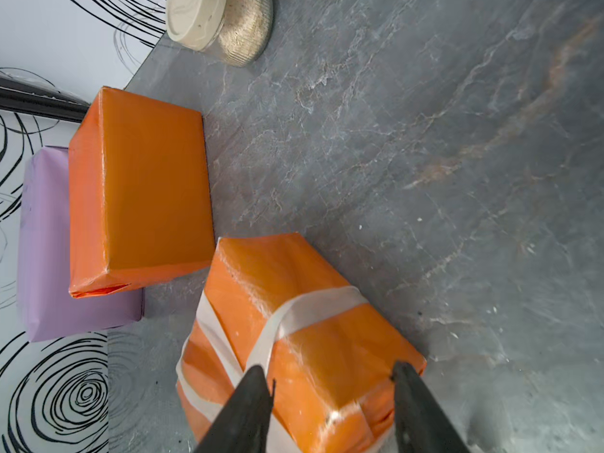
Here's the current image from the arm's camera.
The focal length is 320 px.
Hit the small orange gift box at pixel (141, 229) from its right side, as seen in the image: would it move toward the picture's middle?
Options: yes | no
no
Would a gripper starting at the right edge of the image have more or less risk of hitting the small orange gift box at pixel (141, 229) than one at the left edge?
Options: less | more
less
